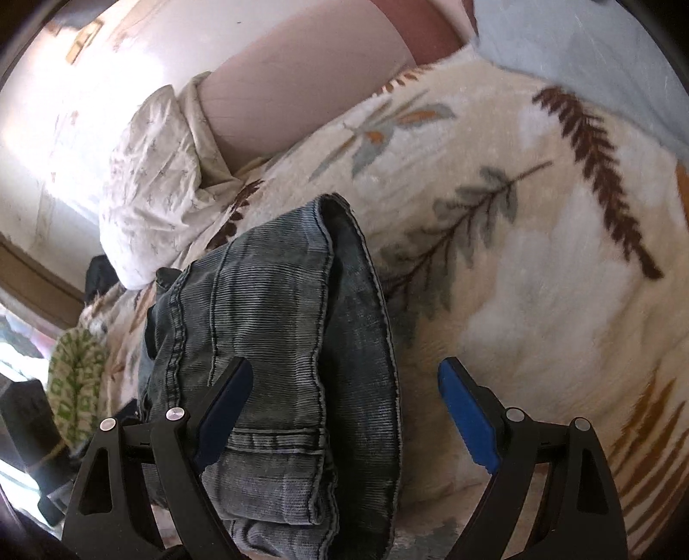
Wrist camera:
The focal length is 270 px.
[request] Find the real distance, not the image one, between point [368, 115] and point [379, 330].
[reply] Around 289 mm, point to point.
[request] Find the real distance, not the image one, between point [245, 116] and point [227, 131].
[reply] Around 39 mm, point to point.
[request] Find the real distance, not the image one, between point [293, 203] and point [234, 312].
[reply] Around 160 mm, point to point.
[request] From where this photo was taken, how far away is point [227, 131]?
[reply] Point [227, 131] sits about 348 mm away.
[request] Report the depth value at point [293, 203].
[reply] I'd estimate 259 mm.
[request] the depth at point [234, 312]?
[reply] I'd say 135 mm.
